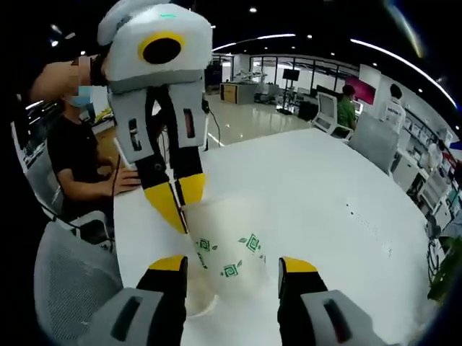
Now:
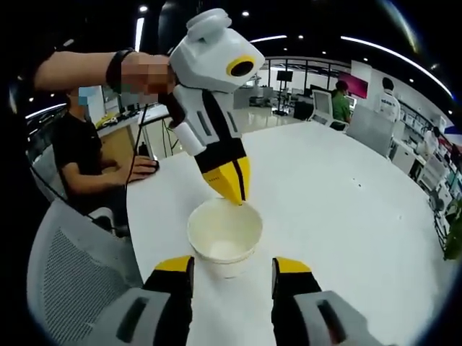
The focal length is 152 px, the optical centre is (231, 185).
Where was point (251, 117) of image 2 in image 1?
[255, 114]
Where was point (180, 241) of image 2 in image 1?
hidden
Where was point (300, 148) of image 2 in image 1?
[295, 163]
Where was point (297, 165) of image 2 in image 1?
[288, 184]
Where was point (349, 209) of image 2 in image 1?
[334, 240]
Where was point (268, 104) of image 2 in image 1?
[273, 101]
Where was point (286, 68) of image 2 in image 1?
[293, 67]
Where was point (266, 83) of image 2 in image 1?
[272, 81]
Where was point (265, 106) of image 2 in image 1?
[269, 103]
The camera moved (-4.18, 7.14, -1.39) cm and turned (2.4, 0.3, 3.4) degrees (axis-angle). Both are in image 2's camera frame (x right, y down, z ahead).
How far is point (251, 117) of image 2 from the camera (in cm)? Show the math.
In image 1: (255, 114)
Lens distortion: too large to triangulate
Depth by eye ≈ 362.4 cm
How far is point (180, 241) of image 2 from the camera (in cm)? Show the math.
In image 1: hidden, so can't triangulate
Depth by eye ≈ 25.5 cm
